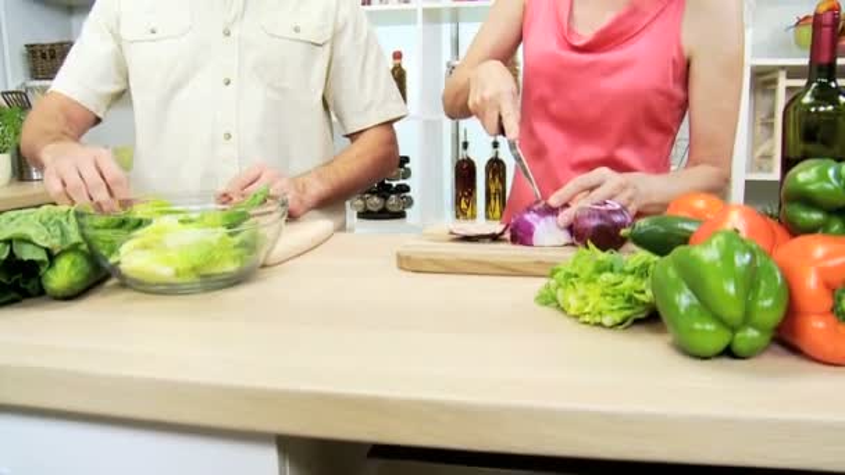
Question: Let me know the depth of the olive oil bottle @ (466, 185). Tell me briefly.
Answer: Approximately 317.9 cm.

Question: Depth check: is the glass mixing bowl @ (184, 242) in front of the green bell pepper @ (720, 296) from the camera's point of view?
Answer: No

Question: Tell me the distance from the viewpoint to the cucumber @ (662, 232). Tell me briefly.
Answer: Around 114.3 cm.

Question: Which of the dark green leafy vegetable @ (602, 288) or the point at (612, 28) is the shorter distance from the camera? Tell me briefly.
Answer: Pretty sure it's the dark green leafy vegetable @ (602, 288).

Question: the camera and the point at (833, 409) less than 43 cm apart?
Answer: No

Question: ok so the point at (760, 156) and the point at (84, 396), which one is further away from the camera in this shot
Tell me briefly.
Answer: The farther one is the point at (760, 156).

